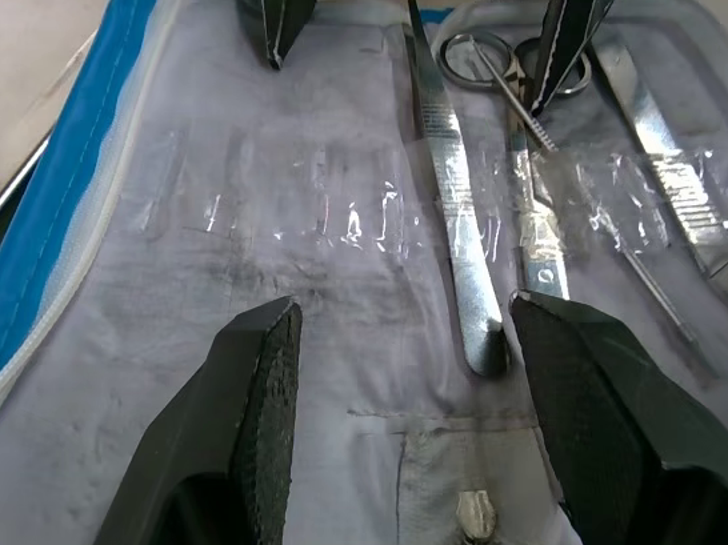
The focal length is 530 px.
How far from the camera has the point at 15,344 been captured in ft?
0.315

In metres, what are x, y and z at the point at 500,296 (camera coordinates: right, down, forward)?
(0.030, 0.005, 0.114)

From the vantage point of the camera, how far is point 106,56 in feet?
0.433

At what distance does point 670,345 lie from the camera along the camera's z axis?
0.358 ft

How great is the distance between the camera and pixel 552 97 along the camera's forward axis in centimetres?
14.5

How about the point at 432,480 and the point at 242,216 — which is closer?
the point at 432,480

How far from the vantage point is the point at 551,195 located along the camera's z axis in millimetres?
129

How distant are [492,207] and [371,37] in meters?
0.076

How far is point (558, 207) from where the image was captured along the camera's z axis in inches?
5.03

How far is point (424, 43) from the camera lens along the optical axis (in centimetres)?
16.0

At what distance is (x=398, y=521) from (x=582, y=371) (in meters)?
0.043

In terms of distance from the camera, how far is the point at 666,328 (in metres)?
0.111

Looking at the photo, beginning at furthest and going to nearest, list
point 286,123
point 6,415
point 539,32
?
point 539,32
point 286,123
point 6,415

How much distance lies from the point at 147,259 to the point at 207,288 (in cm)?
1.4

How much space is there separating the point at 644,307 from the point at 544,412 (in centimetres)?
4.7

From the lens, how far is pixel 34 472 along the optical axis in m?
0.084

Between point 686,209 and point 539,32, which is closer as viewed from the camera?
point 686,209

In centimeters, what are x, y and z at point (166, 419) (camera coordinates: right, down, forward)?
(-2.5, 1.9, 6.7)

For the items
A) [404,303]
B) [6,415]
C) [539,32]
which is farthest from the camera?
[539,32]

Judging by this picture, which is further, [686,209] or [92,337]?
[686,209]

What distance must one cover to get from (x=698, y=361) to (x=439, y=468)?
0.191ft

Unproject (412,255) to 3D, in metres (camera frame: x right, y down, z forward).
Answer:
(0.011, -0.004, 0.119)

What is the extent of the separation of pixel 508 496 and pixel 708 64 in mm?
141
